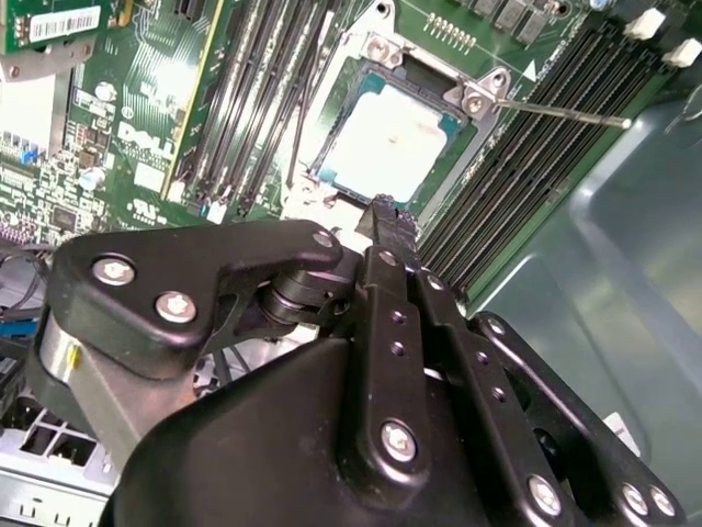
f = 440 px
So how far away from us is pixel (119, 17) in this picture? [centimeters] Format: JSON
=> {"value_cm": 16.1}
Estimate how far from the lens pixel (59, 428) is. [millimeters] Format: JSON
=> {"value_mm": 238}
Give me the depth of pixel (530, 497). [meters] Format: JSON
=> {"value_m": 0.063}
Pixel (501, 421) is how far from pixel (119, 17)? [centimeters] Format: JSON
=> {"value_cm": 18.5}
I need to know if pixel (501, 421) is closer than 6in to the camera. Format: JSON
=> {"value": true}
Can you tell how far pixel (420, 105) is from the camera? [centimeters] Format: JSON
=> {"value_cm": 18.2}
